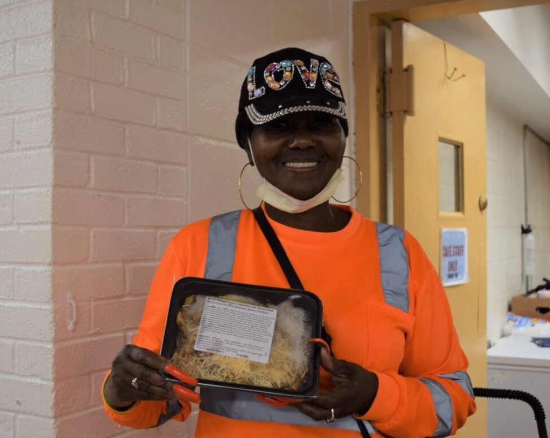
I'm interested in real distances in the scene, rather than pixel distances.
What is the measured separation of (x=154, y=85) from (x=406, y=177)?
47.2 inches

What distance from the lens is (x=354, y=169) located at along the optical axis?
2.44 m

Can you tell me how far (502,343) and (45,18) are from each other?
10.2 feet

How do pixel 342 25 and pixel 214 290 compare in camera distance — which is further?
pixel 342 25

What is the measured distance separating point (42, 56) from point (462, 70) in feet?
6.78

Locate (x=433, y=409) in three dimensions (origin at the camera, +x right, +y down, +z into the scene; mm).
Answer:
(308, 371, 1165)

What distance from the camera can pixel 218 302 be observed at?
1108 mm

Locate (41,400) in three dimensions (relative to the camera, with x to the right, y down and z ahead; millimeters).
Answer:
(-507, 393, 1297)

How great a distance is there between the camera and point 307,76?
1.25 metres

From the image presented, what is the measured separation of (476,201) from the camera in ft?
9.57

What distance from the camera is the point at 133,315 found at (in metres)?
1.49

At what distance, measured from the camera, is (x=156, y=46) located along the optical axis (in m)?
1.58

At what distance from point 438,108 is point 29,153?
1843mm

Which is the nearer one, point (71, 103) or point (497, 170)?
point (71, 103)

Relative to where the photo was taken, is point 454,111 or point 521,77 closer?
point 454,111

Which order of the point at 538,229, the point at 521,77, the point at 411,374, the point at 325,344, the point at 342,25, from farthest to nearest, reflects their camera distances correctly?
the point at 538,229 → the point at 521,77 → the point at 342,25 → the point at 411,374 → the point at 325,344

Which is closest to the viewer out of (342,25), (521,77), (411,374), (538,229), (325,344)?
(325,344)

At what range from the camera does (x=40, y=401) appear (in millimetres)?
1297

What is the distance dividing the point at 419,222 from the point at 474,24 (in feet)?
3.26

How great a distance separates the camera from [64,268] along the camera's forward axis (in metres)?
1.32

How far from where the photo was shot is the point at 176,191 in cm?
163

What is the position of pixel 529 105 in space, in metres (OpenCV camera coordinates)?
(1.85, -0.82, 4.35)

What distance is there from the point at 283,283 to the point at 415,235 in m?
1.30
